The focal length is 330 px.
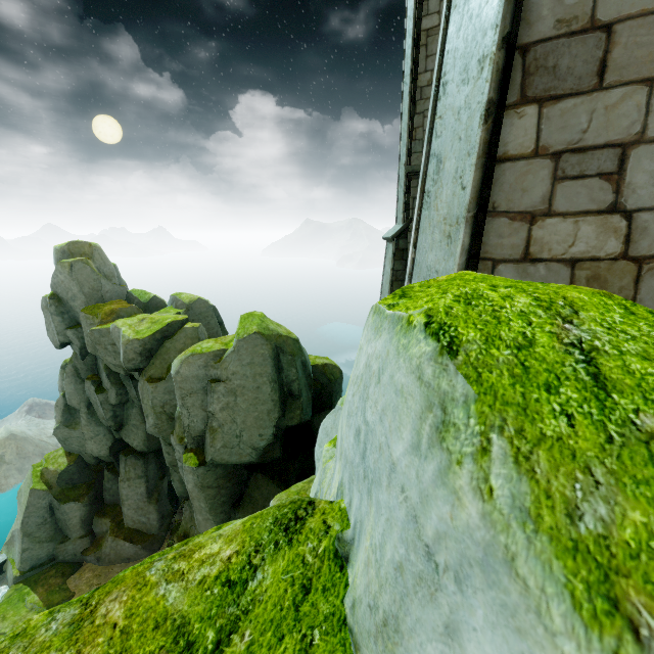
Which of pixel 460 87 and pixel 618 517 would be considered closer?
pixel 618 517

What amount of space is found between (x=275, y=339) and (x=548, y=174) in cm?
1080

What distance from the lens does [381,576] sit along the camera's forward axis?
3.00 ft

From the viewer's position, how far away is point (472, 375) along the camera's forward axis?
776mm

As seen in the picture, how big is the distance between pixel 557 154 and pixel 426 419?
2.45 meters

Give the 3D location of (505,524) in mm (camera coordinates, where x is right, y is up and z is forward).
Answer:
(320, -355, 586)

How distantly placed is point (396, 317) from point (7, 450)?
64.3m

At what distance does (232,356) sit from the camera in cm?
1208

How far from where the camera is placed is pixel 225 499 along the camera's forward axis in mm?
13344

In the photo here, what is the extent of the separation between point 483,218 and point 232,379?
36.1 ft

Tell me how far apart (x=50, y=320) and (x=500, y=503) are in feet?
82.3

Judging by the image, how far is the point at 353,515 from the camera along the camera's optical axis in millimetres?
1254

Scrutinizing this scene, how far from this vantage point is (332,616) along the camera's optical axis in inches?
43.2

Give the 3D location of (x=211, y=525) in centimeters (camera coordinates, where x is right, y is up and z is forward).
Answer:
(-482, -826, 1359)

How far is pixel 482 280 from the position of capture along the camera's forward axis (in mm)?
1147

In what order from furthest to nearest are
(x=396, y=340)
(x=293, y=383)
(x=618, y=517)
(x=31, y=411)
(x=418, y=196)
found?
(x=31, y=411) > (x=293, y=383) > (x=418, y=196) > (x=396, y=340) > (x=618, y=517)

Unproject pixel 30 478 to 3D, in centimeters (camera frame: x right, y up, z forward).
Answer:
(-1918, -980, 2112)

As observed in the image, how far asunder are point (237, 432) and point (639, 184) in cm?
1255

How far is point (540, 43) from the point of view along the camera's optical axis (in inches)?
86.8

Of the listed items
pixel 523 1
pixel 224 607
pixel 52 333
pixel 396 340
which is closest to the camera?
pixel 396 340

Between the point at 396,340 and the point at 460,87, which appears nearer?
the point at 396,340

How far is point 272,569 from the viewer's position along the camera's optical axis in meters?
1.25

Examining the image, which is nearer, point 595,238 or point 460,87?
point 595,238
